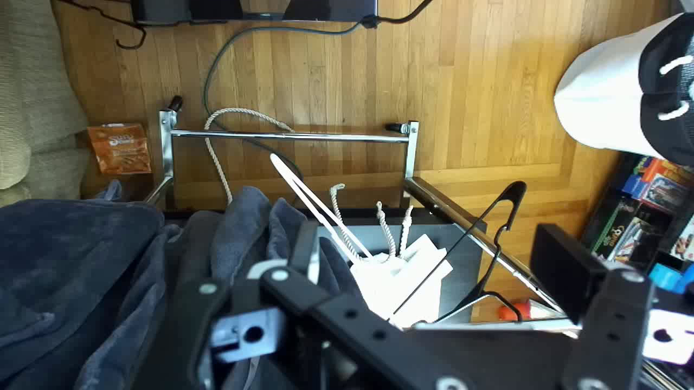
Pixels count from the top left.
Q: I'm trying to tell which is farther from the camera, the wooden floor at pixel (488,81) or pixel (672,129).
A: wooden floor at pixel (488,81)
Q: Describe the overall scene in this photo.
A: The camera looks down at a room with a wooden floor, where a metal-framed rack holds dark blue fabric, white and black hangers and some rope. A white and black container with rope handles stands at the upper right, near a shelf of colourful cases. Black gripper parts fill much of the bottom edge.
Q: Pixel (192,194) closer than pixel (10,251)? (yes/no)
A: No
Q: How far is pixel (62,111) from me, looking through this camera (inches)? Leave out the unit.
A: 40.0
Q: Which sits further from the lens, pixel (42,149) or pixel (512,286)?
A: pixel (512,286)
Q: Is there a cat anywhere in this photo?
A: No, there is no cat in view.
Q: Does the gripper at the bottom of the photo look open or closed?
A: It looks open, with a wide gap between its two black sides.
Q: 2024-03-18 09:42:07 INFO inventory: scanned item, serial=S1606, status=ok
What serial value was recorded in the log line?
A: S1606
